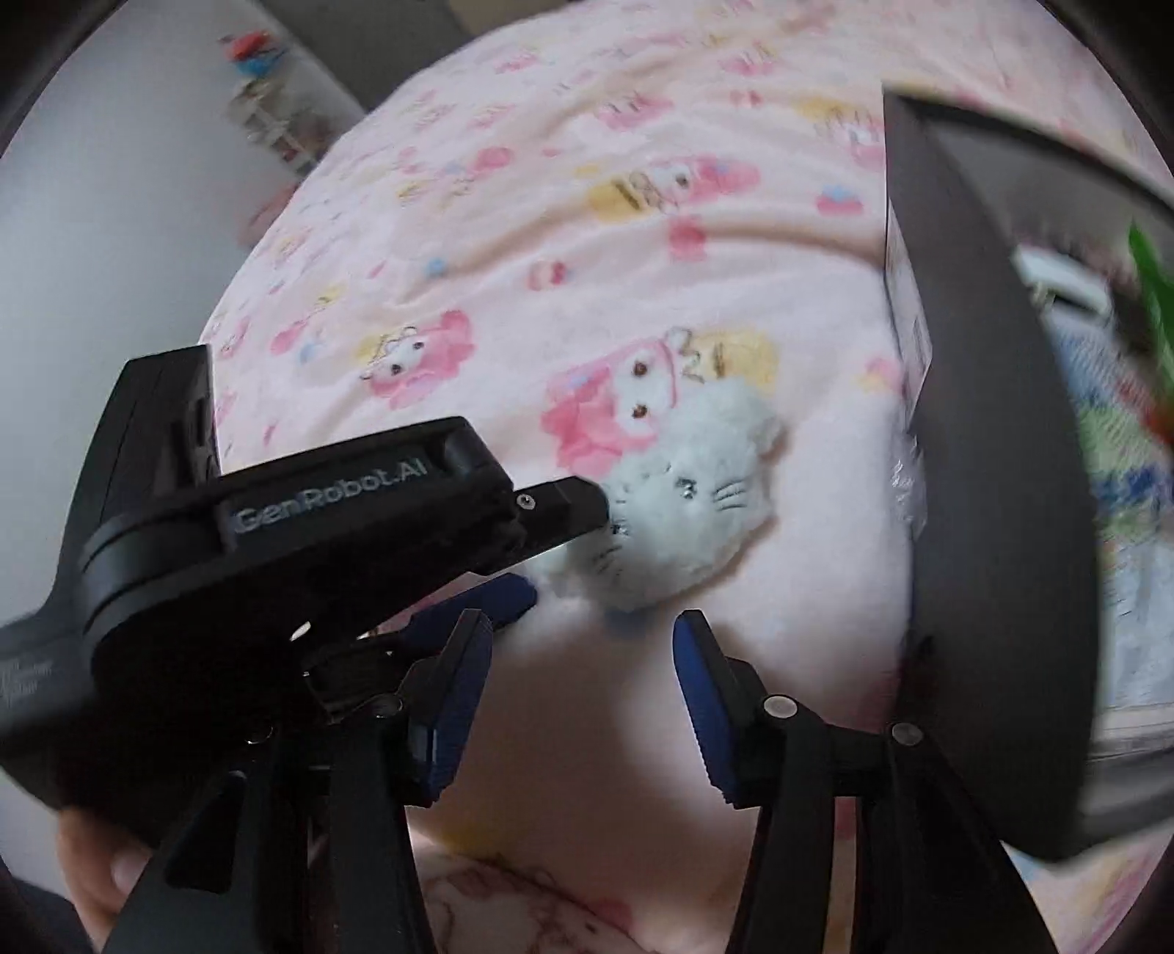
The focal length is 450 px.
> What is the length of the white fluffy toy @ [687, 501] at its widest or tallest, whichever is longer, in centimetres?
Around 8.9cm
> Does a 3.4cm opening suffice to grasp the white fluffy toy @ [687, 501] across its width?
No
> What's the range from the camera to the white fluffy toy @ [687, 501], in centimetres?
Around 13.6cm
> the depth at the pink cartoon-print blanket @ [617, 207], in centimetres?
Around 24.1cm
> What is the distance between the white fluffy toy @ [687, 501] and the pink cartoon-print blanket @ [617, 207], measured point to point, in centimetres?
Around 21.2cm
